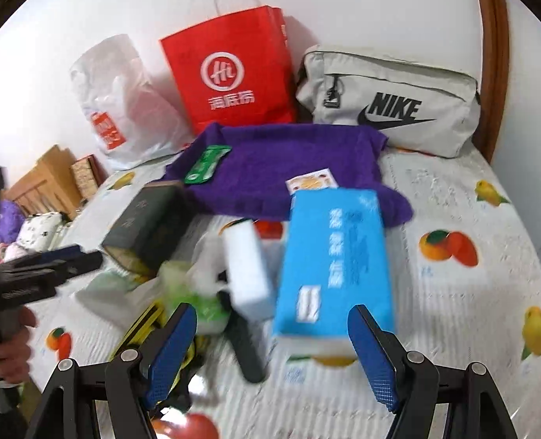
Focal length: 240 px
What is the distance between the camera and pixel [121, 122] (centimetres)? Somewhere near 41.2 centimetres.
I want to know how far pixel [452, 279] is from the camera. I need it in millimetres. Around 198 millimetres.
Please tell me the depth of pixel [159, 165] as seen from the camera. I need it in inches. 19.9 inches from the camera.
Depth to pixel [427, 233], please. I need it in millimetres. Roughly 246 millimetres.
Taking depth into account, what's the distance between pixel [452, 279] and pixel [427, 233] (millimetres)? Approximately 67 millimetres.
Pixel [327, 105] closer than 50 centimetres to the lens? Yep.
